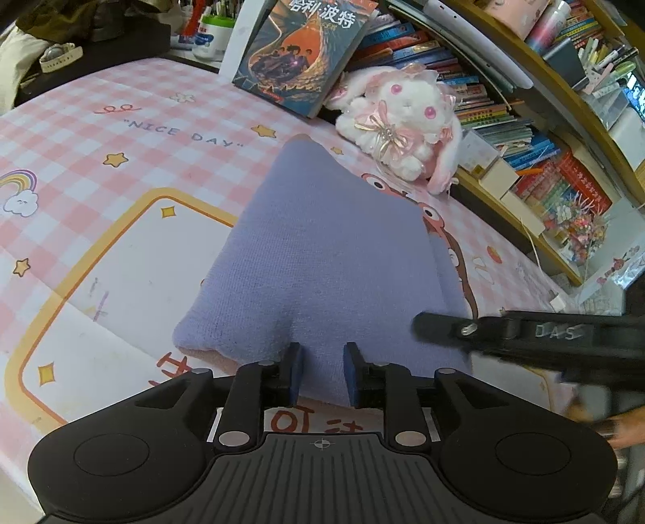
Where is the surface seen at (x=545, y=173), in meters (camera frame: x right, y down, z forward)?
(0.467, -0.220, 0.479)

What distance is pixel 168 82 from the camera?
35.7cm

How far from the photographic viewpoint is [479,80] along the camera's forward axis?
42.1cm

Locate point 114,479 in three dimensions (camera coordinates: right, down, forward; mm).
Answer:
(-41, 40, 39)

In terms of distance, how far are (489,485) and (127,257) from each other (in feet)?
0.724

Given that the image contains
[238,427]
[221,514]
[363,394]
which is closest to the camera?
[221,514]

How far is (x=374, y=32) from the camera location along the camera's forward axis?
1.331 ft

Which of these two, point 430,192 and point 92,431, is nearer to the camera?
point 92,431

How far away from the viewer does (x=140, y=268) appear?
0.176m

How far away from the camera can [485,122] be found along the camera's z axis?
0.469 meters

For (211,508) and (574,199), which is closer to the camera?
(211,508)

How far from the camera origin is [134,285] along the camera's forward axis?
16.7 centimetres

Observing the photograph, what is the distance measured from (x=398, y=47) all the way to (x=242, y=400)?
1.934 ft

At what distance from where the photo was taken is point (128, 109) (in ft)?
0.905

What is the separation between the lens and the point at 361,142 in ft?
1.386

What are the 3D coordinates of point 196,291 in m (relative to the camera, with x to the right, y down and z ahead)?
(-0.083, 0.009, 0.186)

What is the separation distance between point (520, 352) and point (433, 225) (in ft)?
1.020

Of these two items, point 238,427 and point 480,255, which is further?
point 480,255

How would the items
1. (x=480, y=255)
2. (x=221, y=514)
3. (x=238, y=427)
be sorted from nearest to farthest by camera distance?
(x=221, y=514)
(x=238, y=427)
(x=480, y=255)

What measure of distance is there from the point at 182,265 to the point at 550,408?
428 millimetres

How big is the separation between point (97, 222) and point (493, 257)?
0.511 meters

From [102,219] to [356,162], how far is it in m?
0.335

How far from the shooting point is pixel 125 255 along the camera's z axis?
0.575 ft
